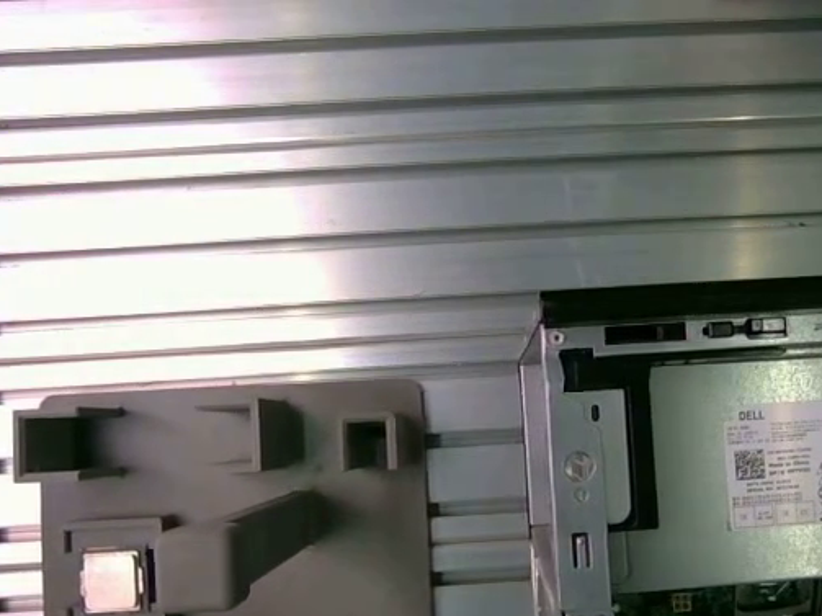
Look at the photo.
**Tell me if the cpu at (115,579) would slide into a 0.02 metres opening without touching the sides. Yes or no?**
no

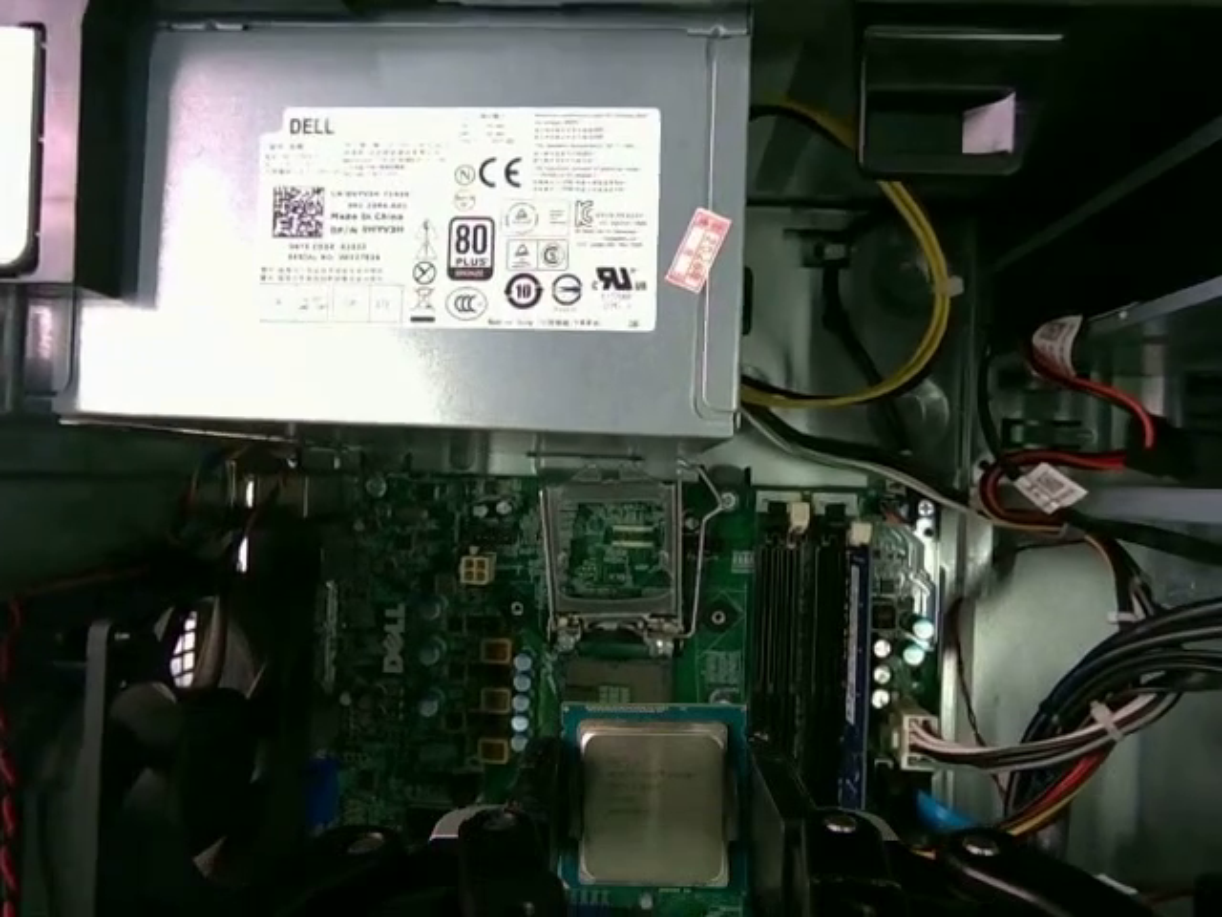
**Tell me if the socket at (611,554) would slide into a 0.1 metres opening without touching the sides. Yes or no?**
yes

